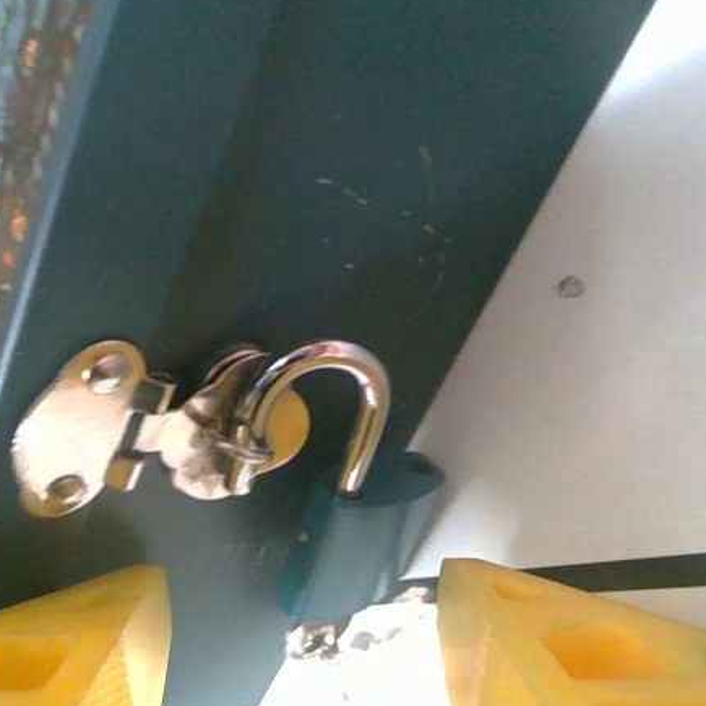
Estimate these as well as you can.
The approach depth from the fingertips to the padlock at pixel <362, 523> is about 0.4 inches.
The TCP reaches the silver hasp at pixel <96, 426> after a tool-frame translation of 0.9 inches left, 1.3 inches up and 0.3 inches back.
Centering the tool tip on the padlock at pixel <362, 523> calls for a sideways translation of 0.4 inches right.
